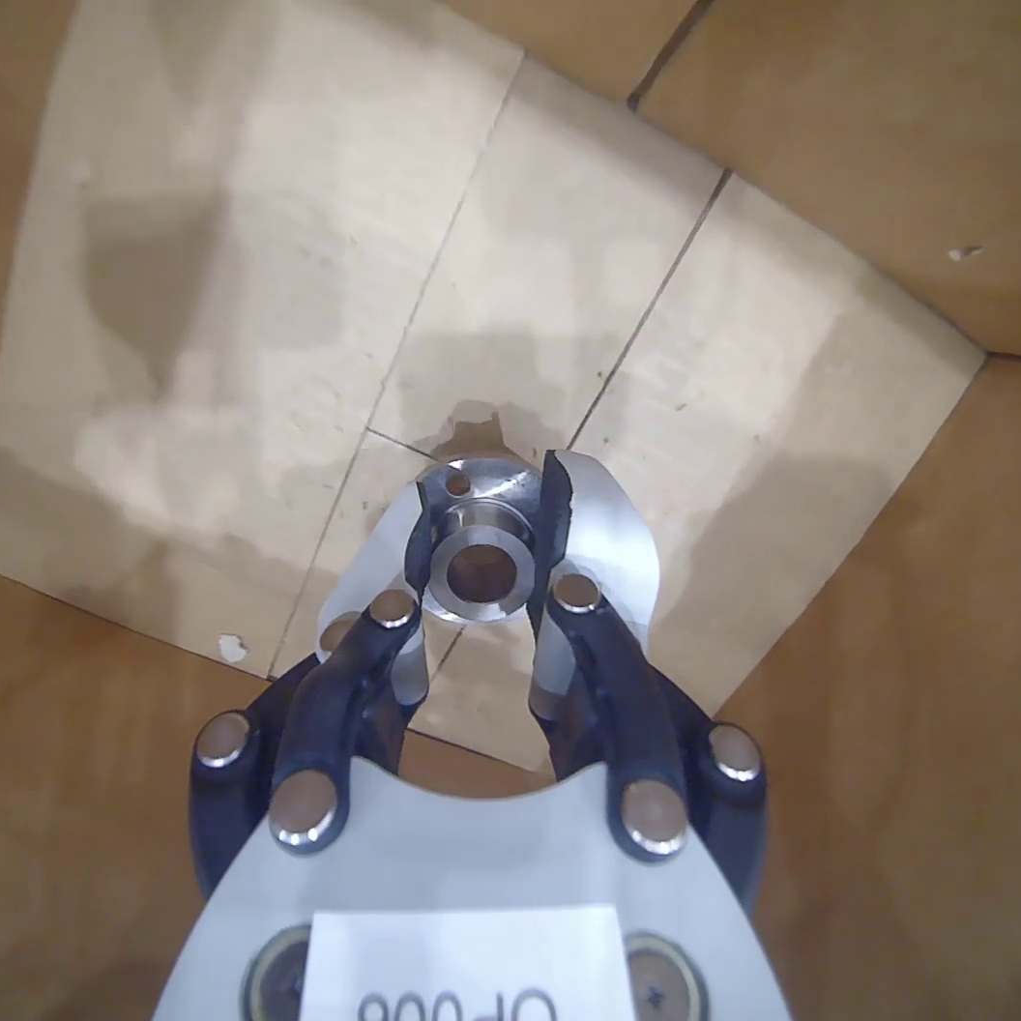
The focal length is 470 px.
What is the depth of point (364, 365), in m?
0.139
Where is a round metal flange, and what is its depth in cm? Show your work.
Position in the image: (481, 570)
Edges: (480, 456), (480, 622)
Span in pixels = 622 - 456 = 166 px
Real span ≈ 4.3 cm
Distance from the camera = focal length * real span / span in pixels = 470 * 4.3 / 166 = 12.2 cm
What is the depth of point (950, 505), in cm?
13.4
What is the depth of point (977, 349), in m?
0.136
